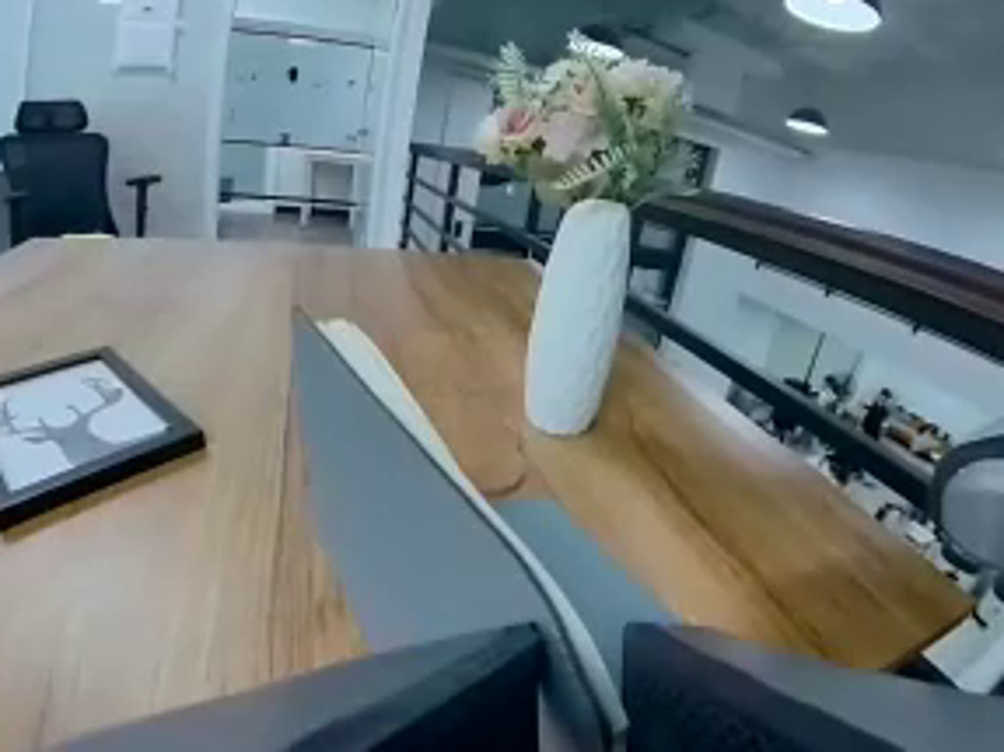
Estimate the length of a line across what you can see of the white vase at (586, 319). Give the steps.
True size ≈ 7.2 cm
Endpoints: (533, 308), (619, 326)
Size in pixels = sqrt((619 - 533)^2 + (326 - 308)^2) = 88 px
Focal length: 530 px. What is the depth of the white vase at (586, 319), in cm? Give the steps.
Distance from the camera = focal length * true size / size in pixels = 530 * 7.2 / 88 = 43.4 cm
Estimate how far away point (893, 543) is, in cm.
40.6
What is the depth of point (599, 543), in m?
0.347
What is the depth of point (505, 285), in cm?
92.5
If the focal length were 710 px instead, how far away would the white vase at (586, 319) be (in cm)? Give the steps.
Distance from the camera = focal length * true size / size in pixels = 710 * 7.2 / 88 = 58.1 cm
